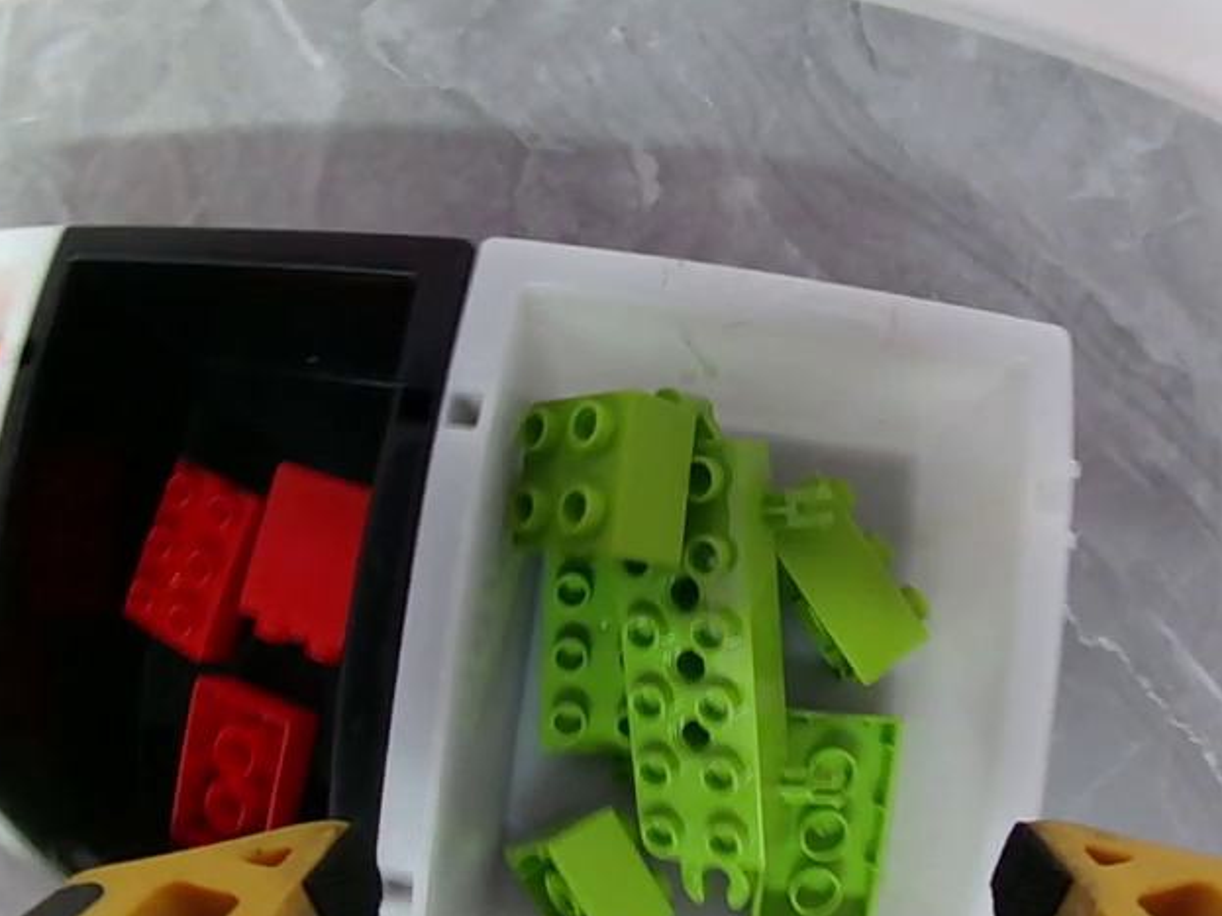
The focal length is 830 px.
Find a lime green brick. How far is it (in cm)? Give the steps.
Location: (601, 485)
Opposite edges: (592, 555), (611, 393)
Apparent span = √((611 − 592)² + (555 − 393)²) = 163 px
Actual span ≈ 3.1 cm
Distance = focal length × actual span ÷ apparent span = 830 × 3.1 ÷ 163 = 15.8 cm
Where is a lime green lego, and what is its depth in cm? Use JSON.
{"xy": [591, 883], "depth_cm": 16.6}
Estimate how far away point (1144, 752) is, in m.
0.208
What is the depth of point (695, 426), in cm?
18.0
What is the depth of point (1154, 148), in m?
0.254
